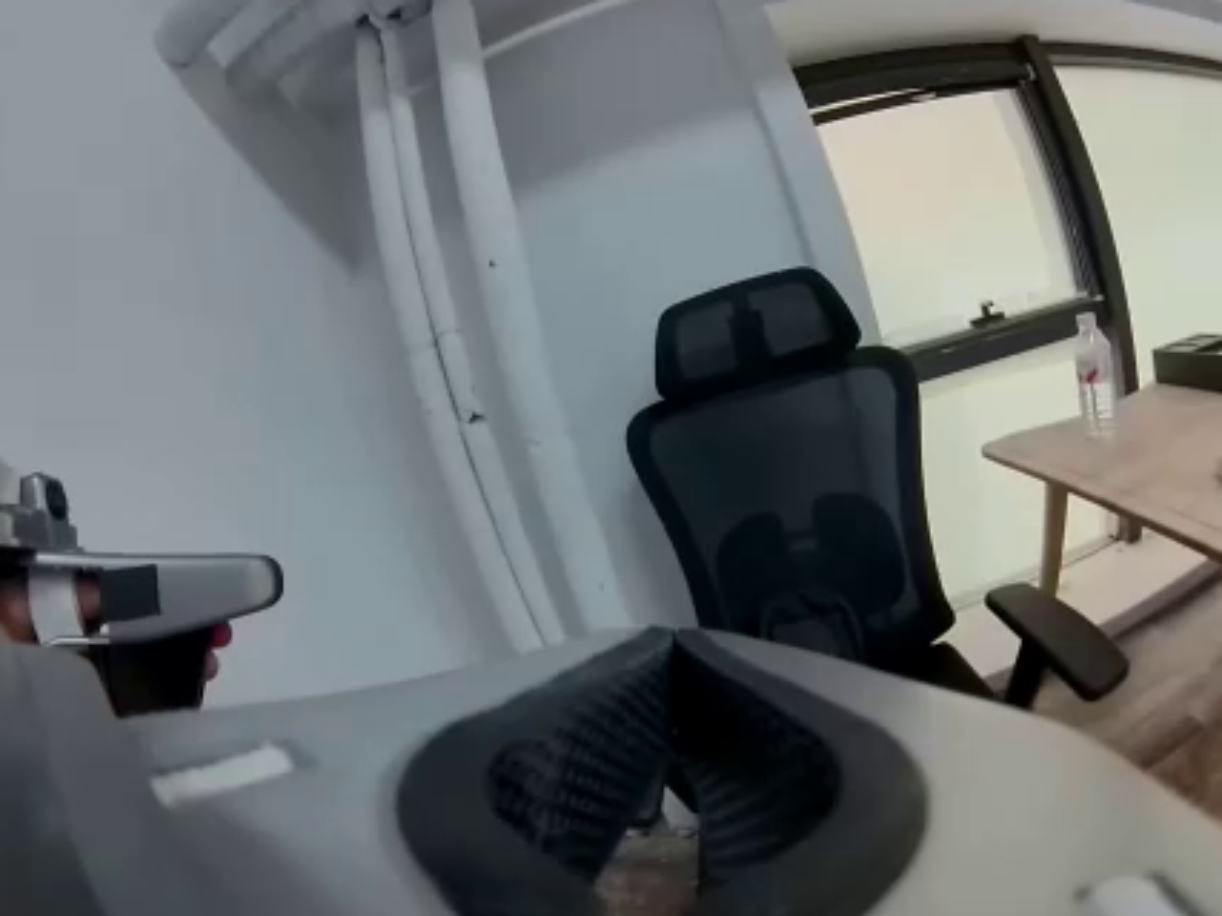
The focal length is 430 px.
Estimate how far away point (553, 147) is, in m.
0.854
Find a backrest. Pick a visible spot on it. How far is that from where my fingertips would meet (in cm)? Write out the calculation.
Where the fingertips would meet: pixel (647, 617), depth ≈ 10.7 cm
Backrest: pixel (776, 462), depth ≈ 74.3 cm
Ahead = object depth − fingertip depth = 74.3 − 10.7 = 63.6 cm
Right of the fingertips ≈ 18.7 cm
Down from the fingertips ≈ 3.1 cm
Distance = √(ahead² + right² + down²) = √(63.6² + 18.7² + 3.1²) = 66.4 cm
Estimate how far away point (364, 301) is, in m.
0.925
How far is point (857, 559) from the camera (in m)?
0.703
